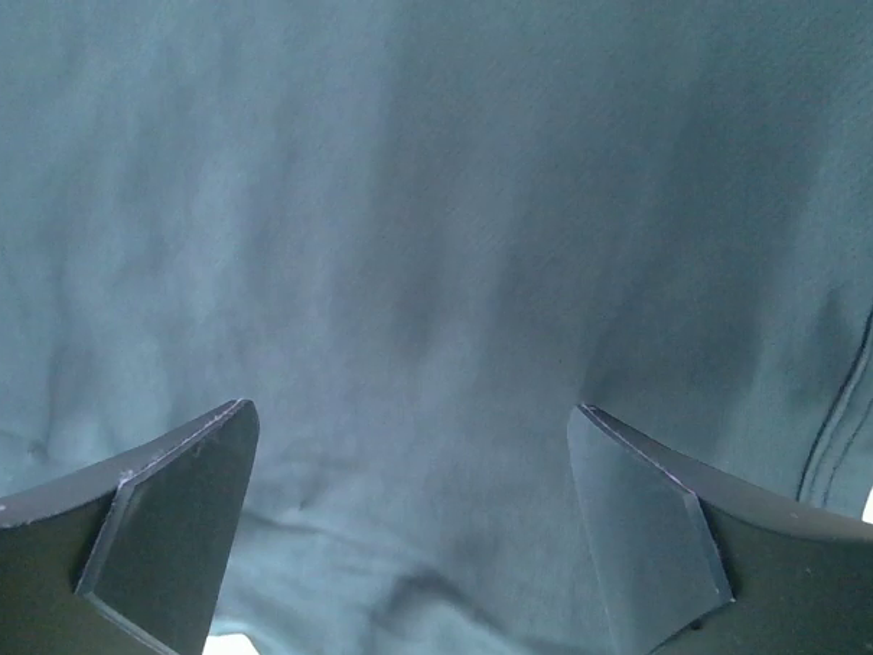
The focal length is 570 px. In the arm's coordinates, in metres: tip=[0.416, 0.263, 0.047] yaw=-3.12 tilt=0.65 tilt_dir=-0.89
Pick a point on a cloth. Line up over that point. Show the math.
Cloth: pixel (419, 227)
Where the gripper would land: (449, 373)
Offset right in the picture ≈ -0.009 m
Offset up in the picture ≈ 0.044 m
Picture right, in the arm's axes = (cos(yaw), sin(yaw)) = (cos(-3.12), sin(-3.12)) = (-1.000, -0.022)
Picture up, in the arm's axes = (-sin(yaw), cos(yaw)) = (0.022, -1.000)
Move = offset right * picture right + offset up * picture up = -0.009 * (-1.000, -0.022) + 0.044 * (0.022, -1.000) = (0.010, -0.044) m
Target = tip + move = (0.416, 0.263) + (0.010, -0.044) = (0.426, 0.219) m
Length of the move = sqrt(0.010^2 + (-0.044)^2) = 0.045 m
Lined up to begin with (within 0.02 m)? 0.045 >= 0.02, so no
